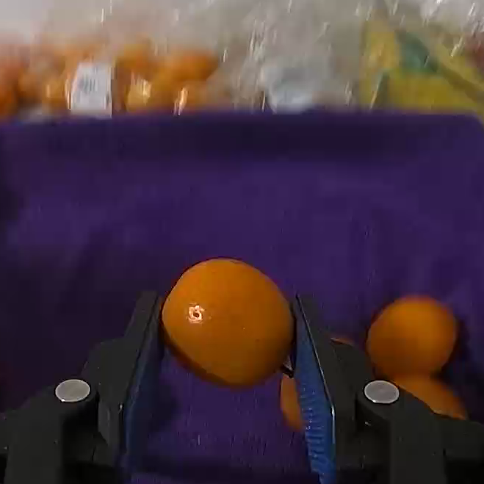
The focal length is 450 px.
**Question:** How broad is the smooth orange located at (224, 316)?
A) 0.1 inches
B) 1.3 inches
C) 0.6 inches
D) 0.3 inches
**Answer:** B

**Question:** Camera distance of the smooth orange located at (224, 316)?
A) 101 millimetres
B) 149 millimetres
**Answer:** A

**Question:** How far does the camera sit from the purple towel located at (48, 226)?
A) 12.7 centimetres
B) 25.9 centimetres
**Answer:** B

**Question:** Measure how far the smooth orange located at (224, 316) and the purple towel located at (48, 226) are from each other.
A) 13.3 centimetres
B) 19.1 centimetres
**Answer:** B

